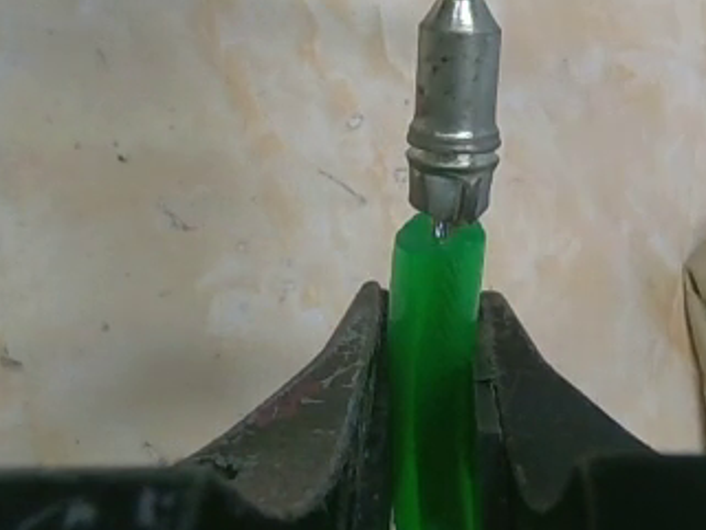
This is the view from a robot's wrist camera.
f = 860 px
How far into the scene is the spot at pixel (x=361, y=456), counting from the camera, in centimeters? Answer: about 9 cm
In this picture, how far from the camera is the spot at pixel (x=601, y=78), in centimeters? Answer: about 35 cm
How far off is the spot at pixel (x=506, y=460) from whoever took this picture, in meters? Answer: about 0.08 m
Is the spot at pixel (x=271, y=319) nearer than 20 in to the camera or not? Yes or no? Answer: yes
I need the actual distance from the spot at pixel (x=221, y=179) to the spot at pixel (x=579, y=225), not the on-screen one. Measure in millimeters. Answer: about 152 mm
